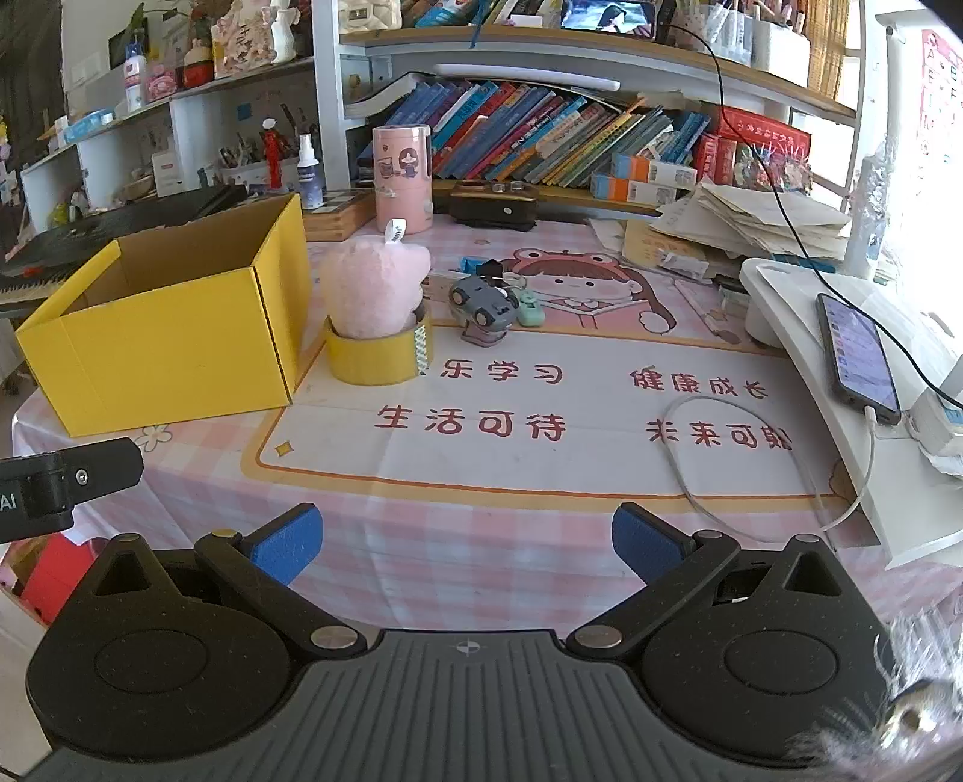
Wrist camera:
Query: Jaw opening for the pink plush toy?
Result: Roughly 7.8 centimetres.
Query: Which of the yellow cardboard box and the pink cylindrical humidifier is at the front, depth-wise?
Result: The yellow cardboard box is the nearer one.
